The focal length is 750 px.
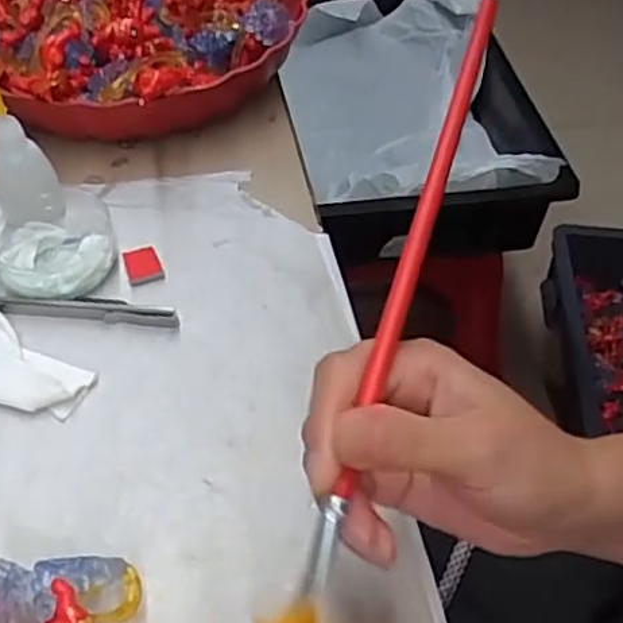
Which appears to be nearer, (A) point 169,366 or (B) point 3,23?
(A) point 169,366

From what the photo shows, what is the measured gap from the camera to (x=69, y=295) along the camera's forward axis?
38.5 centimetres

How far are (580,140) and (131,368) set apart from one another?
153.5 centimetres

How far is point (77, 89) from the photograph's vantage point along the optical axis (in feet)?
1.462

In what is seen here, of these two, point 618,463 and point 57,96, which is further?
point 57,96

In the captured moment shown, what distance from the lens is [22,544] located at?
30.9 cm

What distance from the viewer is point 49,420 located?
347 mm

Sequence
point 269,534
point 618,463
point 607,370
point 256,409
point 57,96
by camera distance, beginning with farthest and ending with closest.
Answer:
point 607,370 → point 57,96 → point 256,409 → point 269,534 → point 618,463

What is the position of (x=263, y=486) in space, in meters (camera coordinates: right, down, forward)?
(-0.021, 0.075, 0.325)

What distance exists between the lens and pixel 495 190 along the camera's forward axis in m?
0.670

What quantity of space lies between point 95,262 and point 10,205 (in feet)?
0.205

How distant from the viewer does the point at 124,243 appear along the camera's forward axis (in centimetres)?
41.6

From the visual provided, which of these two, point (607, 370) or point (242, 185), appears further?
point (607, 370)

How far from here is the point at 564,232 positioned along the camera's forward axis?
1111mm

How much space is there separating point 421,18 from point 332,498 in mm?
806

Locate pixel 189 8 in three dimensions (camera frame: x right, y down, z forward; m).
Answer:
(-0.078, -0.194, 0.473)

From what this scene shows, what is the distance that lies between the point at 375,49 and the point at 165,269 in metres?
0.642

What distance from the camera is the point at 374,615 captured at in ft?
0.955

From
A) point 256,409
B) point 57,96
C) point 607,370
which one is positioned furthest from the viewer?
point 607,370

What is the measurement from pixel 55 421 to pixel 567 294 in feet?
3.030

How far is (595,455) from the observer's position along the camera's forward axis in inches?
10.64

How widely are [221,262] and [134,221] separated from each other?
2.37 inches

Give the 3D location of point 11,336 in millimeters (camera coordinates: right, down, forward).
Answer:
(-150, 12, 372)
